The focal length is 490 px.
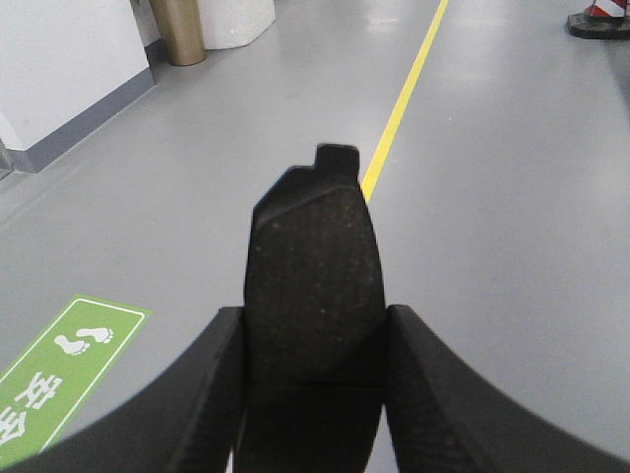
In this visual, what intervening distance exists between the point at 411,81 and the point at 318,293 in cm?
271.3

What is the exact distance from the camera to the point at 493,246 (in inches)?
62.36

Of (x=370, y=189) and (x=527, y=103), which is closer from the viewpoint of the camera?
(x=370, y=189)

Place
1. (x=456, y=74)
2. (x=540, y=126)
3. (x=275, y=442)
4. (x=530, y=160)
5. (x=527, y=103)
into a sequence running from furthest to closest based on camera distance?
1. (x=456, y=74)
2. (x=527, y=103)
3. (x=540, y=126)
4. (x=530, y=160)
5. (x=275, y=442)

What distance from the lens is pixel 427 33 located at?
326.9 cm

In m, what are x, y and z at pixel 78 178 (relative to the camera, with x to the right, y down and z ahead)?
(-1.031, -0.183, 2.135)

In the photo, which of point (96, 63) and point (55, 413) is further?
point (96, 63)

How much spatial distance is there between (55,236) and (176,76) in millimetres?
1536

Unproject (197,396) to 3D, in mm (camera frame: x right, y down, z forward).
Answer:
(-21, 31, 85)

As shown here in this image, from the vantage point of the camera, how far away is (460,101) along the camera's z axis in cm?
243.5

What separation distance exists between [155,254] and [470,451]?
1.71 meters

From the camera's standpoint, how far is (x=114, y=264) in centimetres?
165.7

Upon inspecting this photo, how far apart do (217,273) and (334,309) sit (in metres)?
1.50

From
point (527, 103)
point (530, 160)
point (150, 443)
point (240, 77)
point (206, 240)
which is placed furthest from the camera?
point (240, 77)

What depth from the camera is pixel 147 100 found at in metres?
2.75

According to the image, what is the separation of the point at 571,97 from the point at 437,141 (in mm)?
802

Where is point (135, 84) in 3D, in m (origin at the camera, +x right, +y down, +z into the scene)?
(-1.001, -0.762, 2.730)

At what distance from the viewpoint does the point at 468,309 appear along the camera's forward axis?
1.38 m

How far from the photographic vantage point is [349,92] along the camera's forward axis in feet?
8.58

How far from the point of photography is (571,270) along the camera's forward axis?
1482 millimetres

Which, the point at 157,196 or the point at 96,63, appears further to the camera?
the point at 96,63

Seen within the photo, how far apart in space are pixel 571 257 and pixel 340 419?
63.73 inches

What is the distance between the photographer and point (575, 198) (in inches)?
69.39
